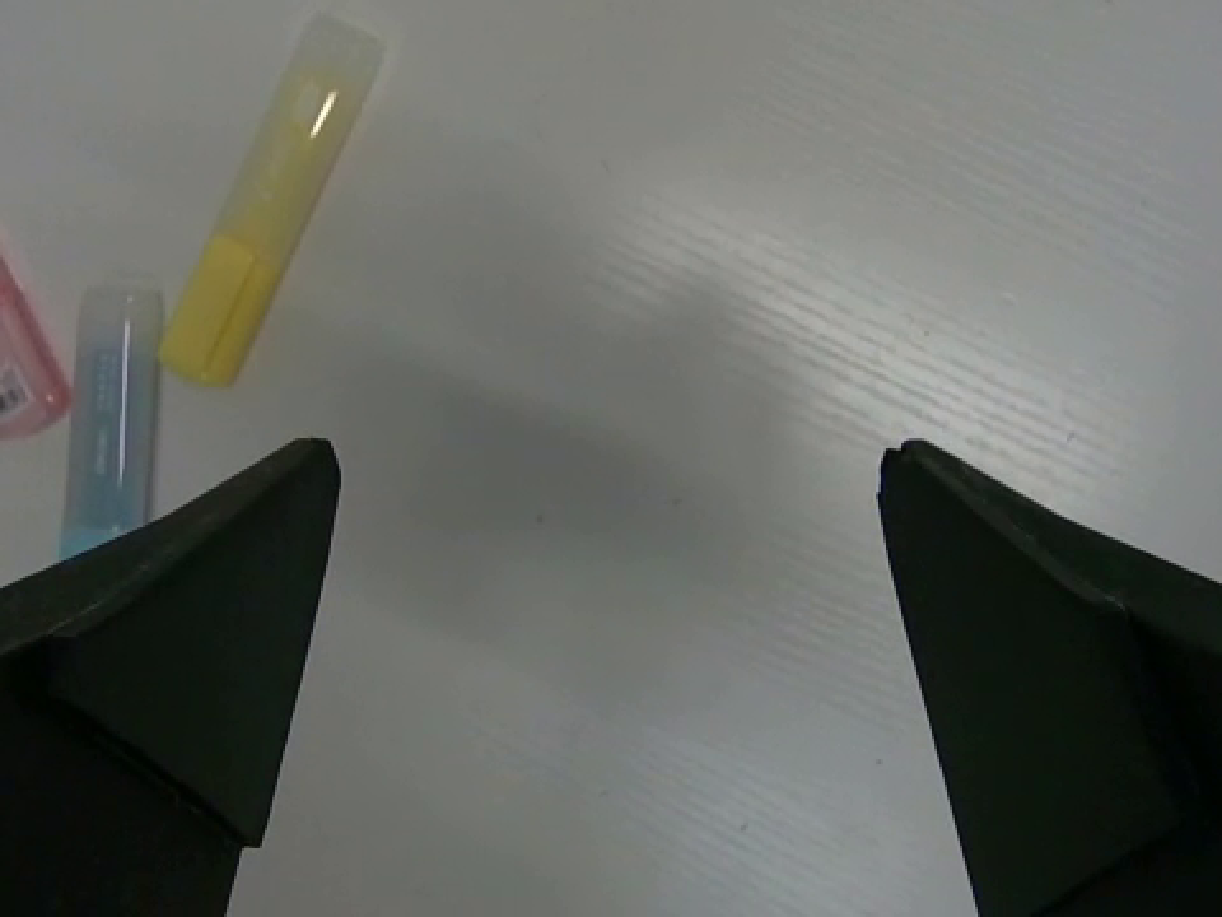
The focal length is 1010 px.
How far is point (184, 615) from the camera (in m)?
0.096
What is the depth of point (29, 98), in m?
0.313
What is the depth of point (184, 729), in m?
0.097
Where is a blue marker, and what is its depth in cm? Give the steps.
Location: (123, 319)
Endpoints: (73, 421), (154, 427)
Size in pixels = √((154 - 73)² + (427 - 421)²) = 81 px
True size ≈ 2.4 cm
Depth = focal length × true size / size in pixels = 1010 × 2.4 / 81 = 29.9 cm
